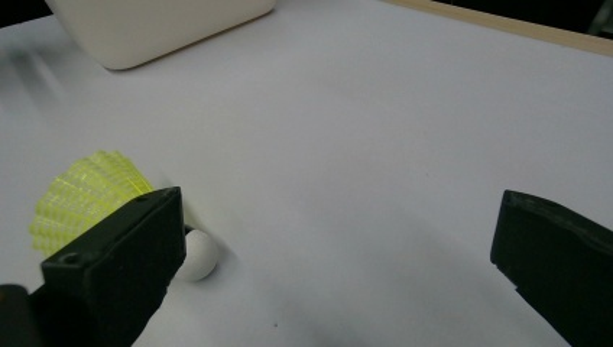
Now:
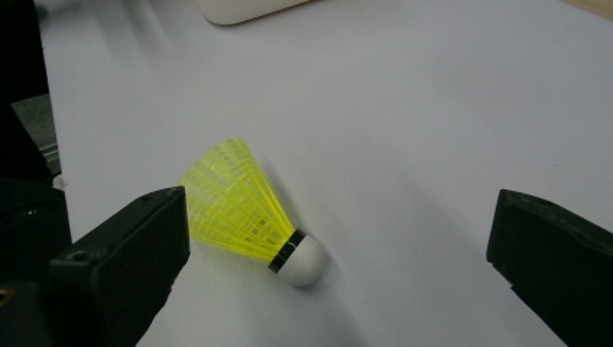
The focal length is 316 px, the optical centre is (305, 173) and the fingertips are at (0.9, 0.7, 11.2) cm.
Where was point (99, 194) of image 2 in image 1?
out of view
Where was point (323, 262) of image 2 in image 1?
[216, 252]
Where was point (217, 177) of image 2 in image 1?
[89, 186]
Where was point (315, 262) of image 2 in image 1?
[206, 252]
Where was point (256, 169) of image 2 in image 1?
[136, 177]
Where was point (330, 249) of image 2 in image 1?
[227, 241]
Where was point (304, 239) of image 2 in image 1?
[191, 232]
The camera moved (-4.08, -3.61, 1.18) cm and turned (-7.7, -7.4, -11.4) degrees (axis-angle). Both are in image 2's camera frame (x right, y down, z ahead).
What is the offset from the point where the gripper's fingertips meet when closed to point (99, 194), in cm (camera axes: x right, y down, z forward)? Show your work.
Match in image 1: out of view, so can't triangulate
Depth ≈ 21.5 cm
Right of the camera ≈ -14.2 cm
Down from the camera ≈ 1.5 cm
From the fingertips = (right, down, depth) - fingertips = (-14.2, 1.5, 21.5) - (0.9, 0.7, 11.2) = (-15.1, 0.8, 10.3) cm
Between the fingers? no
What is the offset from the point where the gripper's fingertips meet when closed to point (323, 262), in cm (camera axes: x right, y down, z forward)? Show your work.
Match in image 1: (216, 252)
Lens distortion: small
Corrected for the turn = (216, 252) rotated by (7.7, 7.4, 11.4) degrees = (251, 193)
Shift in x = 251 - 323 = -72 px
Pixels from centre = 251 - 305 = -54 px
Depth = (focal length × move right - pixels from centre × move ahead) / shift = (316 × (-4.08) - (-54) × 1.18) / (-72) = (-1289.28 - (-63.72)) / (-72) = -1225.56 / (-72) = 17.0 cm
Right of the camera = (x - centre x) × depth / focal length = (323 - 305) × 17.0 / 316 = 1.0 cm
Down from the camera = (y - centre y) × depth / focal length = (262 - 173) × 17.0 / 316 = 4.8 cm
From the fingertips = (right, down, depth) - fingertips = (1.0, 4.8, 17.0) - (0.9, 0.7, 11.2) = (0.1, 4.1, 5.8) cm
Between the fingers? no
